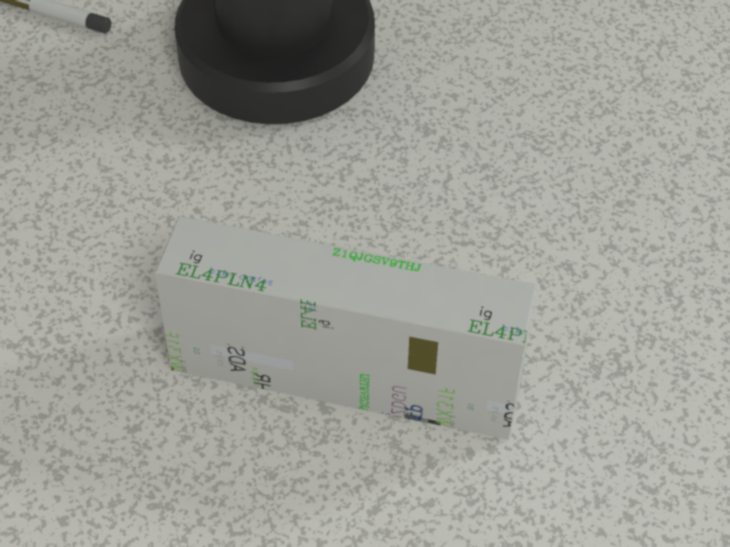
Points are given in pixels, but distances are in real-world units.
What's the length of the vector from point (x=250, y=354) to point (x=500, y=267)?
16.0 centimetres
Q: distance between point (x=265, y=315) and point (x=488, y=352)?
11.0 centimetres
Tell me the depth offset from point (x=171, y=448) to point (x=558, y=114).
14.9 centimetres
Please tell me the depth of point (x=488, y=352) as seen from the camera.
70.2 centimetres
Which has the larger depth value, point (x=265, y=315) or point (x=701, y=261)?
Point (x=701, y=261)
Measure how far point (x=701, y=261) and point (x=558, y=114) are from each other.
13.4 centimetres
What's the depth of point (x=250, y=354) in this frame?
75.1 centimetres
I want to know how far point (x=500, y=267) is from the camera.
82.7 centimetres
